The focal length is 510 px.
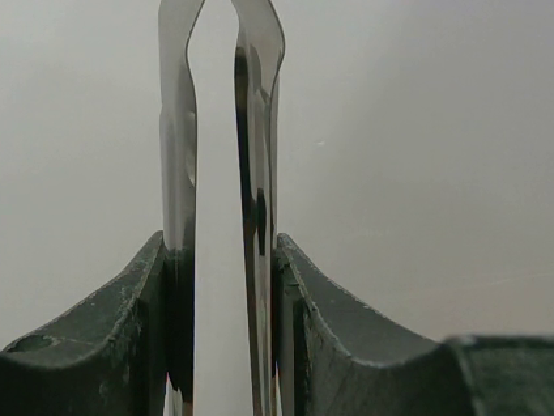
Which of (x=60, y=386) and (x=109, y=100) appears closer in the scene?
(x=60, y=386)

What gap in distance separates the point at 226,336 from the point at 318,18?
289 millimetres

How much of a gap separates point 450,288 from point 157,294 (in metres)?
0.408

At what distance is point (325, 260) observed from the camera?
449 mm

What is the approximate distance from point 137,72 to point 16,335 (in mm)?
281

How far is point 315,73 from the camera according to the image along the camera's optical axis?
0.386m

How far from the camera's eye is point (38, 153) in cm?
40.1

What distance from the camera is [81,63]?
37.5 cm

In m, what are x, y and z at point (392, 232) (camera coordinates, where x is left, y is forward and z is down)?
(-0.096, 0.440, 0.020)

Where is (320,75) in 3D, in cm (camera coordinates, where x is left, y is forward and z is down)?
(-3.3, 38.7, -10.0)

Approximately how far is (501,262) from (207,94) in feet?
0.937

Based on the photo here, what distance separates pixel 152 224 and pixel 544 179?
320 mm

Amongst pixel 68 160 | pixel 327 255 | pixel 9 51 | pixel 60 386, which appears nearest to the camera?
pixel 60 386

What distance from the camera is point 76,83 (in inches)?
14.99

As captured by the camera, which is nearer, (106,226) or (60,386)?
(60,386)

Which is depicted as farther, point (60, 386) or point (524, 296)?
point (524, 296)

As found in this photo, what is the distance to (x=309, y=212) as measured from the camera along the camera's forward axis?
430 millimetres

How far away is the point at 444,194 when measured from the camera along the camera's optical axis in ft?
1.403

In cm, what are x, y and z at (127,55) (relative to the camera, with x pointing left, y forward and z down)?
(11.3, 37.5, -11.6)

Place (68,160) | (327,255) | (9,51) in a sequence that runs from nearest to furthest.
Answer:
(9,51) → (68,160) → (327,255)

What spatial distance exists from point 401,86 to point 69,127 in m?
0.261

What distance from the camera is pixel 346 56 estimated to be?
1.254 ft

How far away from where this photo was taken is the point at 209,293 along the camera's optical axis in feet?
1.503
